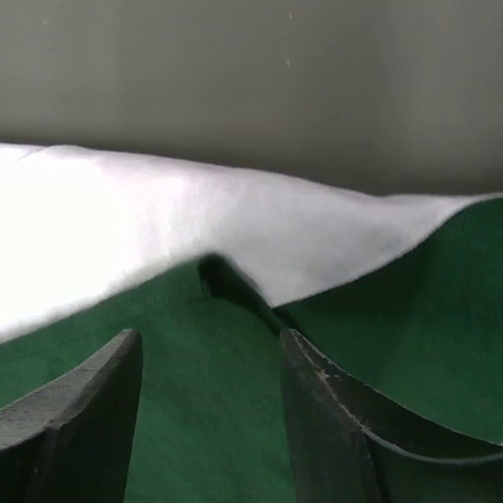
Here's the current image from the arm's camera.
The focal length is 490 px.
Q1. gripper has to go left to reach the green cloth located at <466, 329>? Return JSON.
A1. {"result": false}

